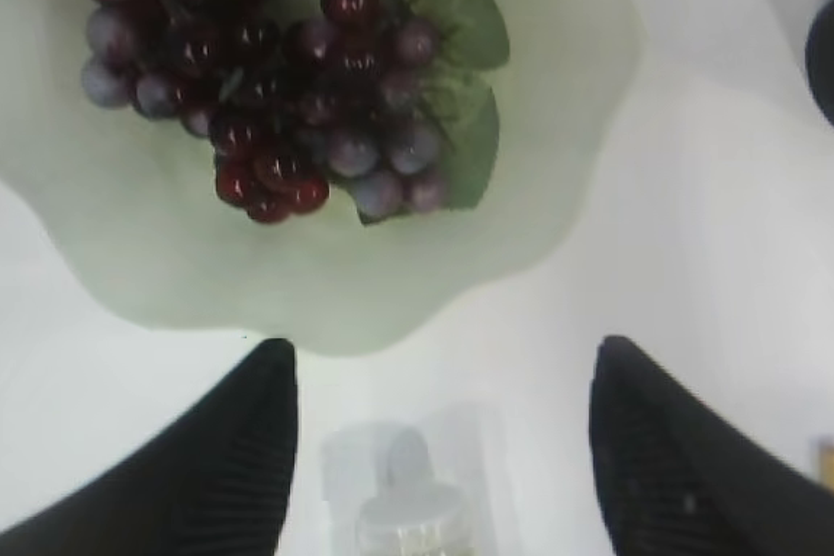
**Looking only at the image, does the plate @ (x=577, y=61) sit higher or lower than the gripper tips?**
higher

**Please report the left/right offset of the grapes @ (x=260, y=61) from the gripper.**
left by 5.9 cm

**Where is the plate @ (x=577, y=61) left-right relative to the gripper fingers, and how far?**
right by 5.1 cm

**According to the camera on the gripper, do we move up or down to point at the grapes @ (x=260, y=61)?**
up

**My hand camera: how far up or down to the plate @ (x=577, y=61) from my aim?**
up by 2.5 cm

